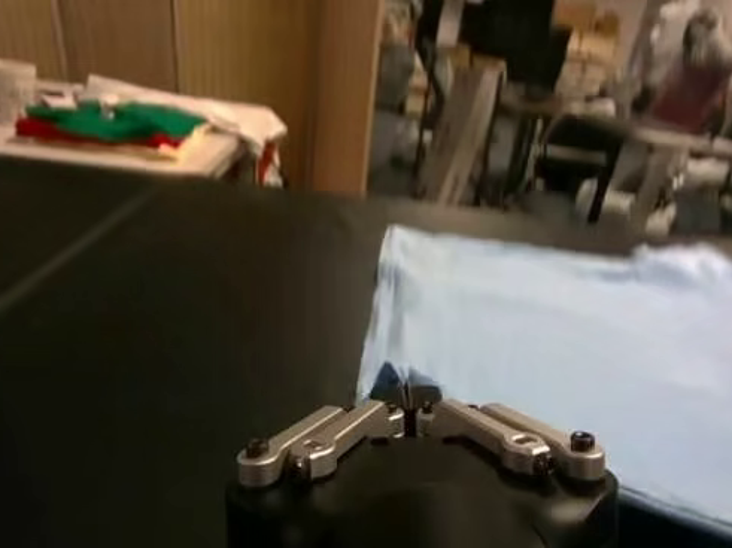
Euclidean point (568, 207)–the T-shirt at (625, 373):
3.340 metres.
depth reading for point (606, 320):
0.459 metres.
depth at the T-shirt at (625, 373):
0.389 metres.
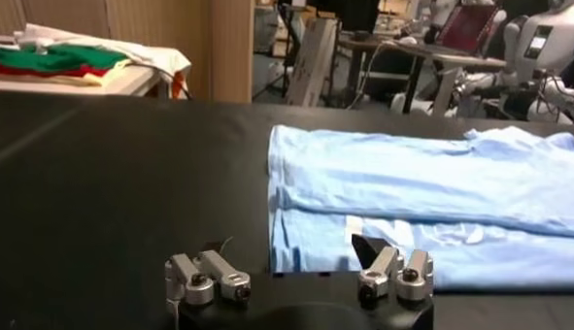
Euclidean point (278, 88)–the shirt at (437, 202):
3.565 metres.
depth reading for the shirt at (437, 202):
0.343 metres.
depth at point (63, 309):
0.194 metres.
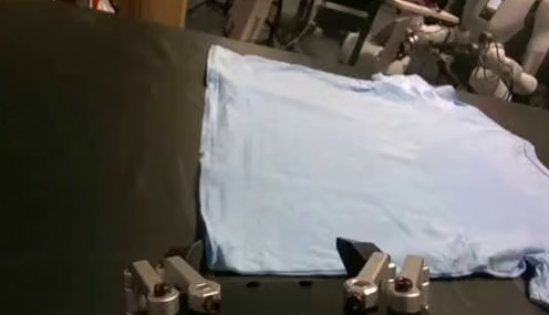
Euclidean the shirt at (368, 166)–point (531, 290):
0.203 metres.
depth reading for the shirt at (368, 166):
0.458 metres.
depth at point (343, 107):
0.574 metres.
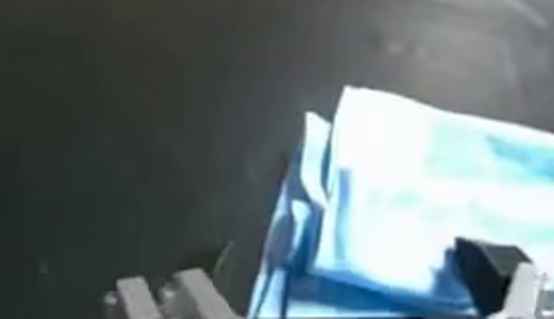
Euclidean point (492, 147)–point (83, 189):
0.169 metres.
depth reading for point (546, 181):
0.270 metres.
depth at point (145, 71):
0.335 metres.
